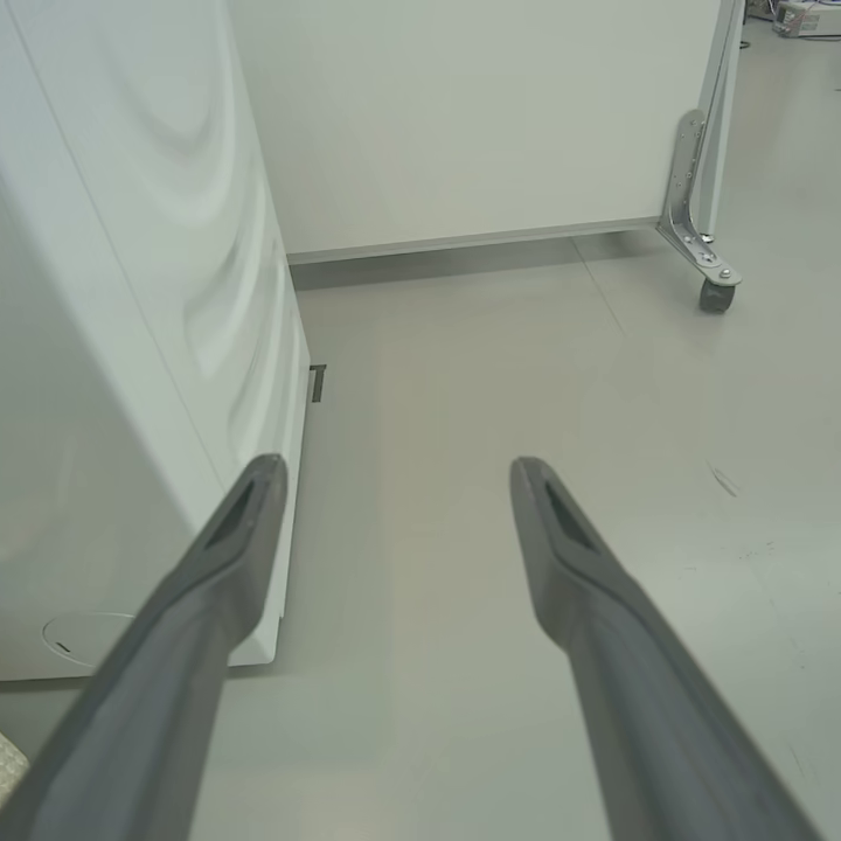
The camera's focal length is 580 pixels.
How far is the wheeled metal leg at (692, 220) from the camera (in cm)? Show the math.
Real size: about 25.0 cm
Opposite edges: (675, 141), (712, 312)
Size in pixels = sqrt((712 - 675)^2 + (312 - 141)^2) = 175 px
Depth = focal length * real size / size in pixels = 580 * 25.0 / 175 = 82.9 cm
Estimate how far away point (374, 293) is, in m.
0.926
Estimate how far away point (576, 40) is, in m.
0.709
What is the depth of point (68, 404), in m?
0.266
